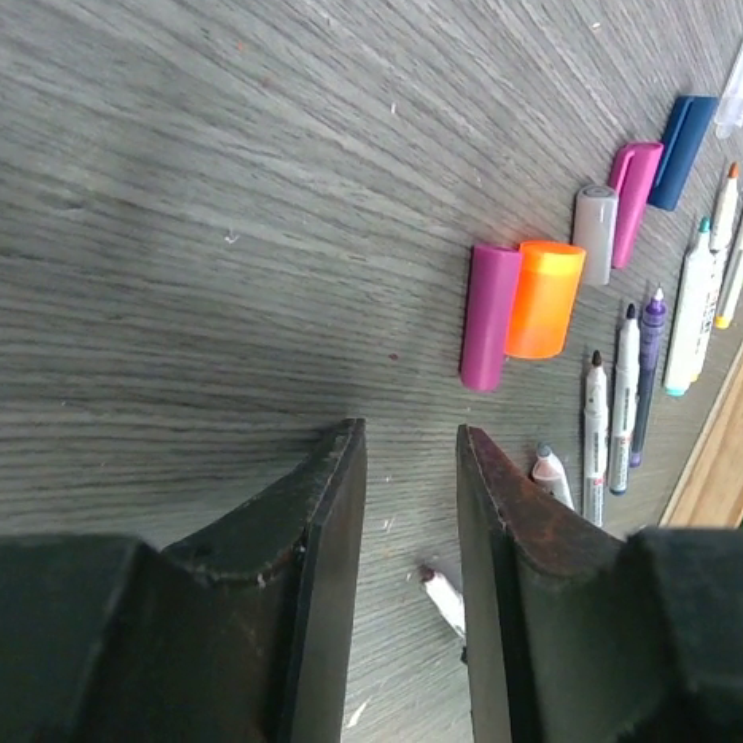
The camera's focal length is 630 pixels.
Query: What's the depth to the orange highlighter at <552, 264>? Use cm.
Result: Somewhere near 16.8cm.
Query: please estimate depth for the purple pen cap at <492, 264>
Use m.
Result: The purple pen cap at <492, 264> sits about 0.156m away.
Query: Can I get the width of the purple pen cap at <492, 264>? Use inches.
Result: 0.4in, roughly.
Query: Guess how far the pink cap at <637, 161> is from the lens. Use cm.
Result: It's roughly 19.7cm from the lens.
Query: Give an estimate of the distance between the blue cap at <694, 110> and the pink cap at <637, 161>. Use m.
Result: ~0.042m
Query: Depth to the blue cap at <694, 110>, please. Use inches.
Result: Approximately 8.5in.
